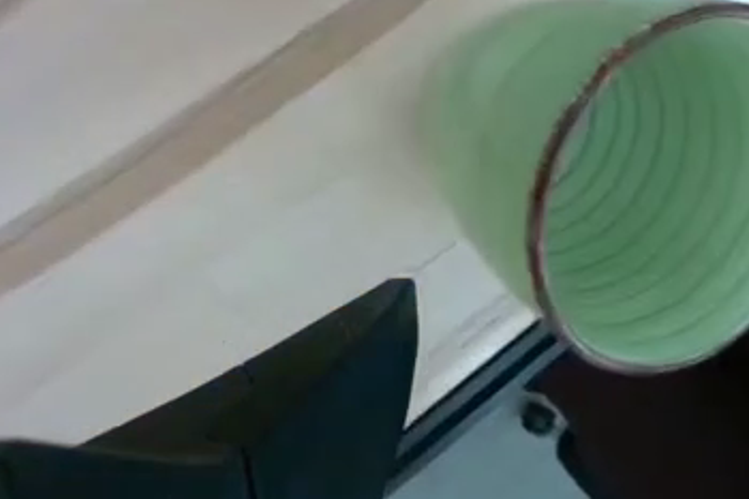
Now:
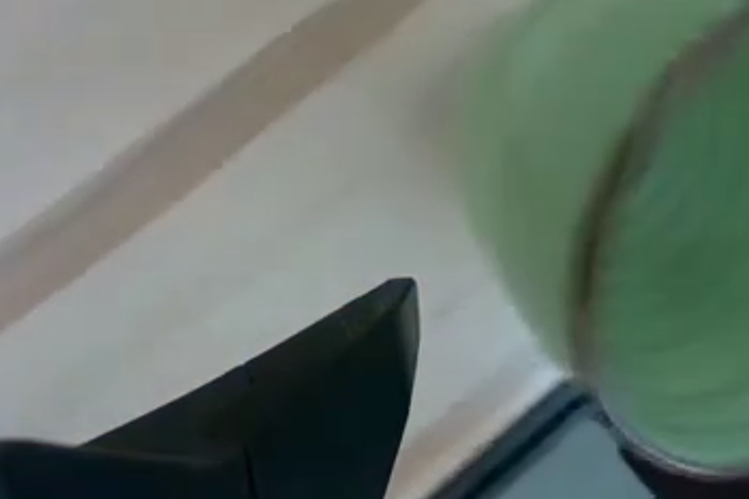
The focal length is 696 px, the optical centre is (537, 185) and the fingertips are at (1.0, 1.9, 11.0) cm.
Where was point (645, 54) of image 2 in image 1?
[570, 67]
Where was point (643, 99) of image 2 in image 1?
[569, 104]
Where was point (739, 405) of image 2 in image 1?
[647, 326]
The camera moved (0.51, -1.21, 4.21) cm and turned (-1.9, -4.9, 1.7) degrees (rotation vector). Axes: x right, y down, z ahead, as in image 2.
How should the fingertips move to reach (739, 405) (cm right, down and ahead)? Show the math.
Same point in image 1: (647, 326)
Lens distortion: small
Corrected for the turn = (647, 326) rotated by (1.9, 4.9, -1.7) degrees = (712, 300)
Parallax in y = 300 - 405 = -105 px
Pixels from centre = 300 - 185 = 115 px
Depth = (focal length * move down - pixels from centre * move ahead) / parallax = (696 * (-1.21) - 115 * 4.21) / (-105) = (-842.16 - 484.15) / (-105) = -1326.31 / (-105) = 12.6 cm
Right of the camera = (x - centre x) * depth / focal length = (739 - 537) * 12.6 / 696 = 3.7 cm
Down from the camera = (y - centre y) * depth / focal length = (405 - 185) * 12.6 / 696 = 4.0 cm
From the fingertips = (right, down, depth) - fingertips = (3.7, 4.0, 12.6) - (1.0, 1.9, 11.0) = (2.7, 2.1, 1.6) cm
Between the fingers? no
